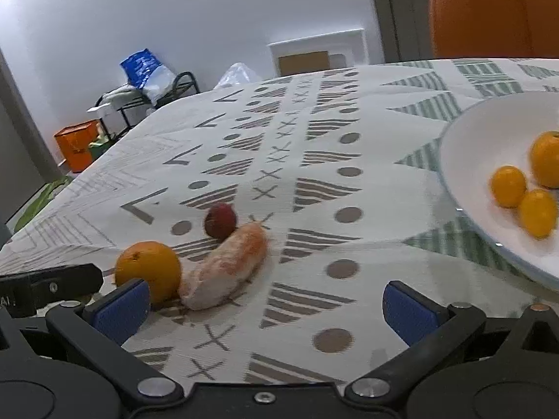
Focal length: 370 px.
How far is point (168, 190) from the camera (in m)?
0.317
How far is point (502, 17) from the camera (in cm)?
53.8
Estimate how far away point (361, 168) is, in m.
0.270
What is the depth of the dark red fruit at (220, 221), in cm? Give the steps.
True size ≈ 2.5 cm
Edge pixels: (215, 237), (227, 203)
Size in the image = sqrt((227 - 215)^2 + (237 - 203)^2) = 36 px
Depth = focal length * true size / size in the image = 370 * 2.5 / 36 = 25.7 cm
